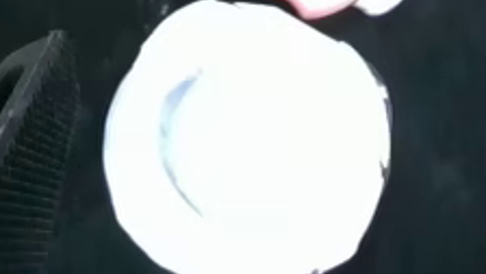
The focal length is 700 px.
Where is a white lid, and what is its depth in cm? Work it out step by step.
Location: (248, 170)
Edges: (118, 87), (372, 214)
Apparent size = √((372 − 118)² + (214 − 87)²) = 284 px
Physical size ≈ 9.8 cm
Distance from the camera = focal length × physical size ÷ apparent size = 700 × 9.8 ÷ 284 = 24.2 cm
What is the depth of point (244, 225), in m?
0.23
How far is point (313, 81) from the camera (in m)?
0.25
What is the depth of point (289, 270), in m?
0.23
